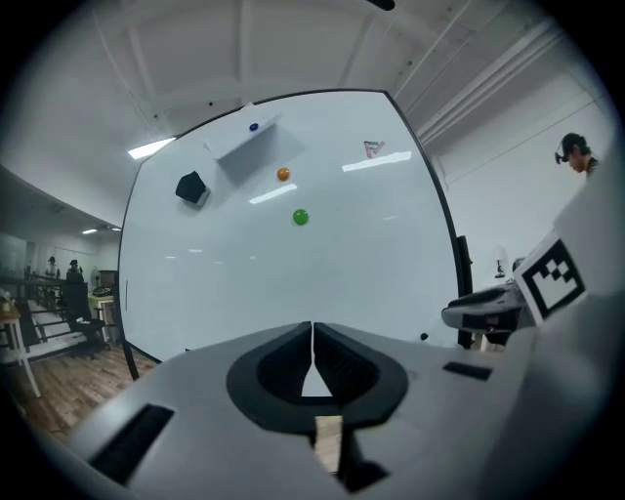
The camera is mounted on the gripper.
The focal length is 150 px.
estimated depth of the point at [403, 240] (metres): 0.276
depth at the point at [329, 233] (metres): 0.294
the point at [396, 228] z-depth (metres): 0.281
